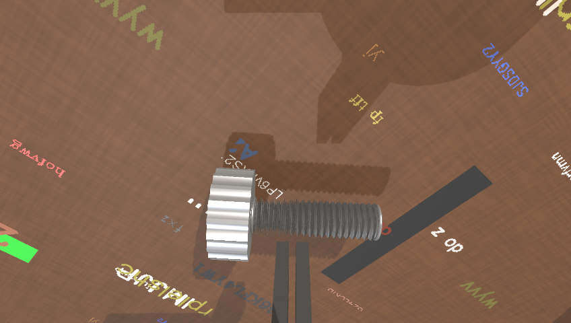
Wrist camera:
| less depth (point (542,309) vs the bolt at (297,217)) | the bolt at (297,217) |
| point (477,10) depth (from camera) | 5.1 inches |
| point (316,101) observed depth | 5.8 inches |
| point (382,44)-point (275,169) closer to camera | point (382,44) |
| point (79,102) distance from viewpoint | 5.9 inches |
| point (441,302) depth (from camera) | 8.5 inches |
| point (542,309) to the bolt at (297,217) dist | 6.9 inches |
| true distance point (382,44) to point (477,10) | 1.3 inches |
